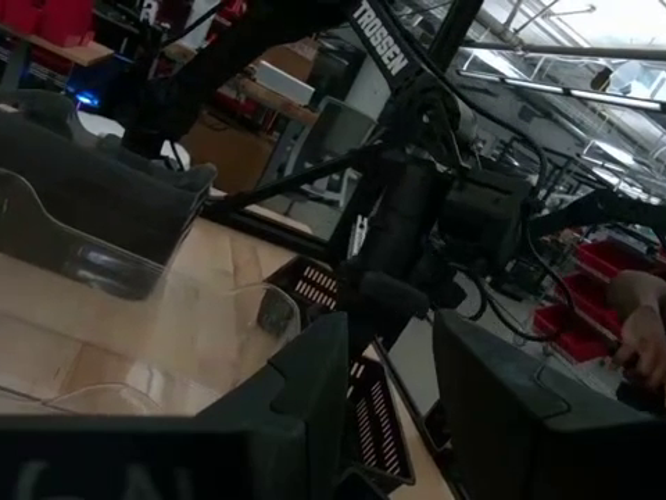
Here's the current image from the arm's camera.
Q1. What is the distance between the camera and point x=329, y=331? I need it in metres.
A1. About 0.090 m.

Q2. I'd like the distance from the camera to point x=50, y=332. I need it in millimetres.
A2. That's 365 mm.

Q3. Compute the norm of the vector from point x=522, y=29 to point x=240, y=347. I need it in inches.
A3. About 204.8 in apart.

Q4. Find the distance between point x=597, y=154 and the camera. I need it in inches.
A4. Somewhere near 181.7 in.

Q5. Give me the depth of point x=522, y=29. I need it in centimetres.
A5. About 458.9 cm from the camera.

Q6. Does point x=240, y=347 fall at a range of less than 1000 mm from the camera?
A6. yes

